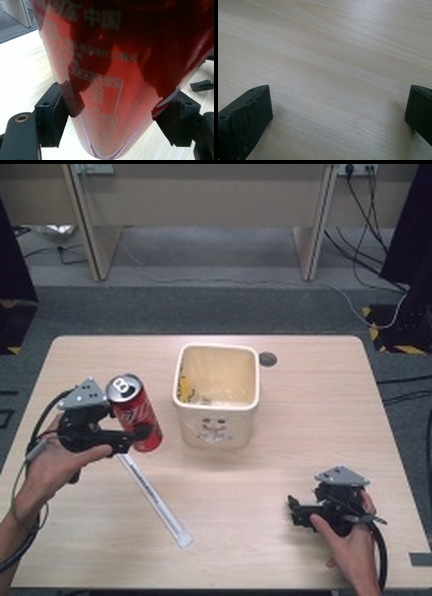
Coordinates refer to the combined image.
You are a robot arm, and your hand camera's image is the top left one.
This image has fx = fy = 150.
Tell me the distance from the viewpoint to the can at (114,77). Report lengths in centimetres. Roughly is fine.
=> about 4 centimetres
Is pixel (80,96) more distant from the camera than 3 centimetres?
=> yes
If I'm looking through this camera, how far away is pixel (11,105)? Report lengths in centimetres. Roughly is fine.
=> about 27 centimetres
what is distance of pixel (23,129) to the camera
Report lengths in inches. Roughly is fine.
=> about 2 inches
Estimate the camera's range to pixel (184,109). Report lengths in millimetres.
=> about 72 millimetres
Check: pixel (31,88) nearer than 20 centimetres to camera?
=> no
